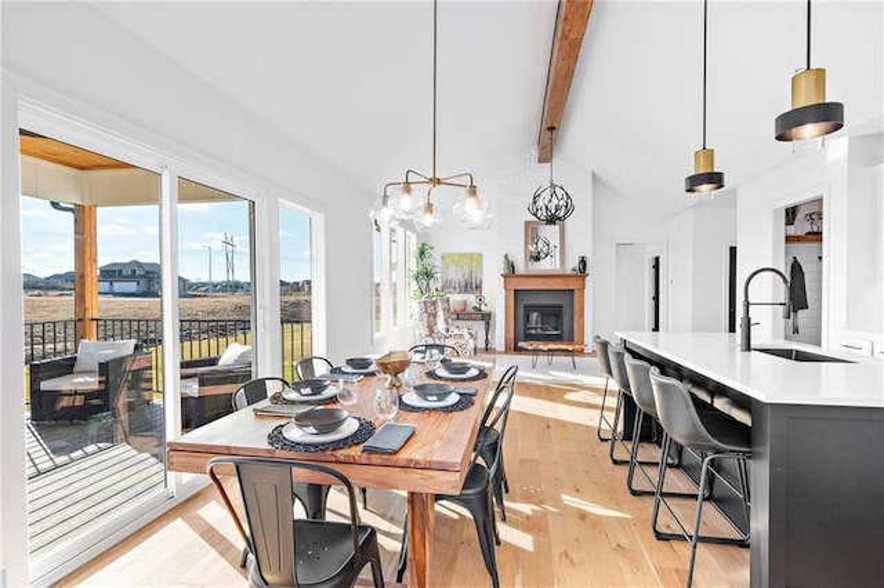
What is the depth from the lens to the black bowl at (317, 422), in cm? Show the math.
Opposite edges: (293, 422), (349, 416)
Physical size across the line of sight ≈ 20.5 cm
Apparent size = sqrt((349 - 293)^2 + (422 - 416)^2) = 56 px
Focal length ≈ 450 px
Distance from the camera = focal length * physical size / apparent size = 450 * 20.5 / 56 = 164.7 cm
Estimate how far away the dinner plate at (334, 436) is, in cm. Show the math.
Opposite edges: (281, 434), (358, 428)
Physical size across the line of sight ≈ 28.0 cm
Apparent size = sqrt((358 - 281)^2 + (434 - 428)^2) = 77 px
Distance from the camera = focal length * physical size / apparent size = 450 * 28.0 / 77 = 163.6 cm
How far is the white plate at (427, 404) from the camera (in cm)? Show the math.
Opposite edges: (401, 399), (459, 400)
Physical size across the line of sight ≈ 26.6 cm
Apparent size = sqrt((459 - 401)^2 + (400 - 399)^2) = 58 px
Distance from the camera = focal length * physical size / apparent size = 450 * 26.6 / 58 = 206.4 cm
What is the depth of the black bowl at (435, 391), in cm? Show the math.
Opposite edges: (413, 391), (454, 391)
Physical size across the line of sight ≈ 19.0 cm
Apparent size = 454 - 413 = 41 px
Distance from the camera = focal length * physical size / apparent size = 450 * 19.0 / 41 = 208.5 cm
